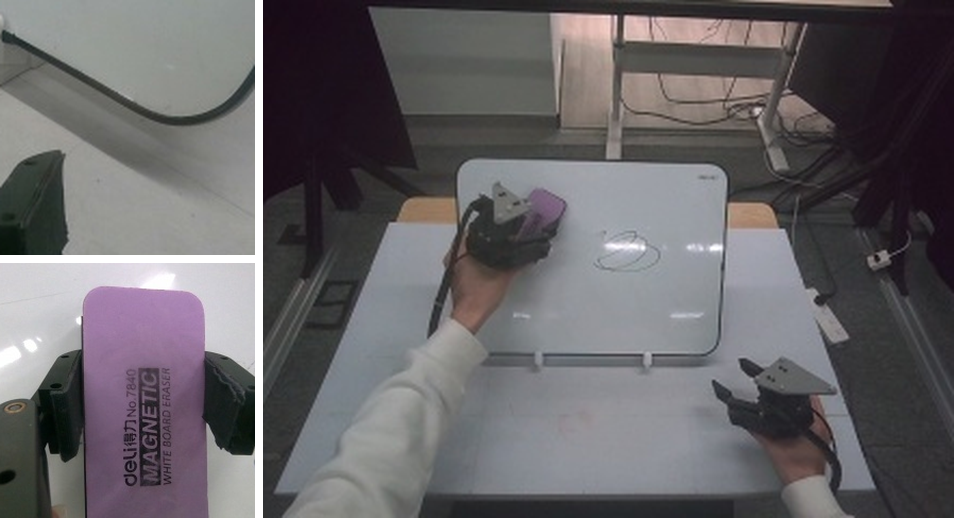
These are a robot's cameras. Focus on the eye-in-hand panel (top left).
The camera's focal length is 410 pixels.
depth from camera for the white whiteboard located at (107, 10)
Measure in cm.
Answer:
16.6cm.
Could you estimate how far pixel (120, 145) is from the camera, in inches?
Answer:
7.1in.
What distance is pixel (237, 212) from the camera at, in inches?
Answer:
6.4in.
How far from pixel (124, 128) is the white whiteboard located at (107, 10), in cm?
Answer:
5.3cm.
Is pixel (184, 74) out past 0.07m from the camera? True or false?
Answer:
True.
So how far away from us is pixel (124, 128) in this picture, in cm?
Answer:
18.9cm.
